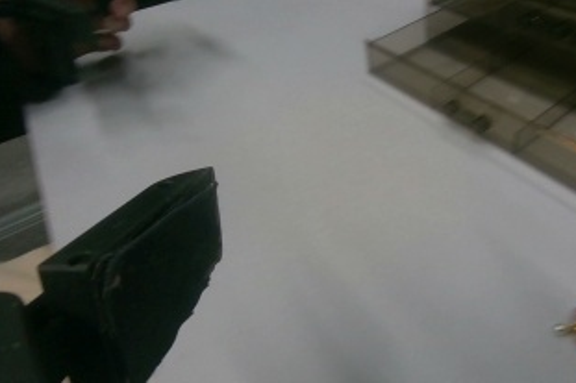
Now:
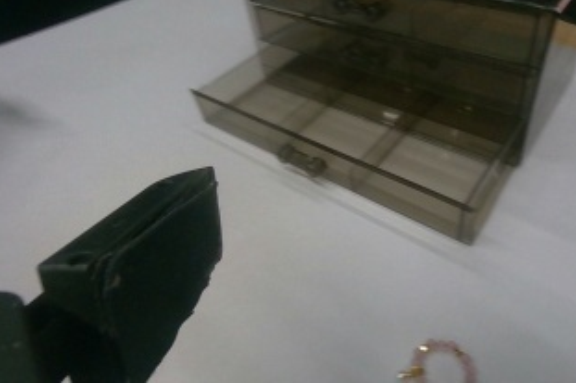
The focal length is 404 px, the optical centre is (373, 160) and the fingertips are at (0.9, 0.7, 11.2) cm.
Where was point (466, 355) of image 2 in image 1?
out of view
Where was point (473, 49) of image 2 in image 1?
out of view
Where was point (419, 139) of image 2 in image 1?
out of view
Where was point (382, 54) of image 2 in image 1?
[565, 24]
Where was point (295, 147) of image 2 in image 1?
[461, 103]
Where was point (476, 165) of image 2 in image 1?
out of view
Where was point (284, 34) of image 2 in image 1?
out of view
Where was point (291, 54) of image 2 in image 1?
[460, 20]
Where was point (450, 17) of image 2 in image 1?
out of view
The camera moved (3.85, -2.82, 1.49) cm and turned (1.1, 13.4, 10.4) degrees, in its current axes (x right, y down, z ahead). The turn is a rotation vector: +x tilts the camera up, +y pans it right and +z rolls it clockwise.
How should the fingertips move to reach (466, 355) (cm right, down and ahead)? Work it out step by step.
In image 1: out of view, so can't triangulate
Depth ≈ 17.8 cm
Right of the camera = (x − centre x) × depth ÷ focal length = (466 − 373) × 17.8 ÷ 404 = 4.1 cm
Down from the camera = (y − centre y) × depth ÷ focal length = (355 − 160) × 17.8 ÷ 404 = 8.6 cm
From the fingertips = (right, down, depth) − fingertips = (4.1, 8.6, 17.8) − (0.9, 0.7, 11.2) = (3.2, 7.9, 6.6) cm
Between the fingers? no
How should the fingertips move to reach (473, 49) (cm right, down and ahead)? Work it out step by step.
In image 1: out of view, so can't triangulate
Depth ≈ 22.8 cm
Right of the camera = (x − centre x) × depth ÷ focal length = (473 − 373) × 22.8 ÷ 404 = 5.6 cm
Down from the camera = (y − centre y) × depth ÷ focal length = (49 − 160) × 22.8 ÷ 404 = -6.3 cm
From the fingertips = (right, down, depth) − fingertips = (5.6, -6.3, 22.8) − (0.9, 0.7, 11.2) = (4.7, -7.0, 11.6) cm
Between the fingers? no
